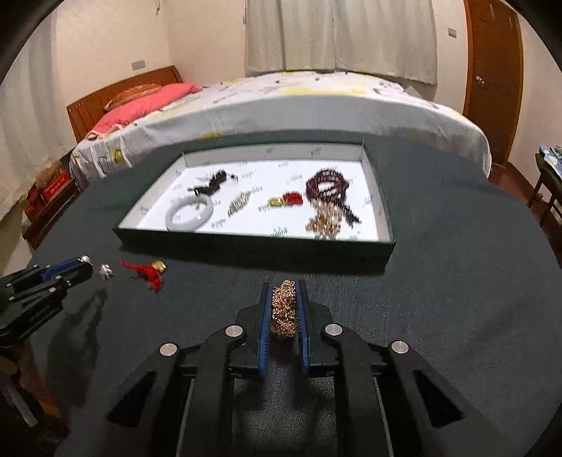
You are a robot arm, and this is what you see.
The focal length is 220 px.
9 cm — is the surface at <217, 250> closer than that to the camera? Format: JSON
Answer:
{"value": false}
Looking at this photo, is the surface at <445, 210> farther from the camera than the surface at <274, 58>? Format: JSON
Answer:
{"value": false}
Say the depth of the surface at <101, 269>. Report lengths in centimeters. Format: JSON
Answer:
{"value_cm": 20.3}
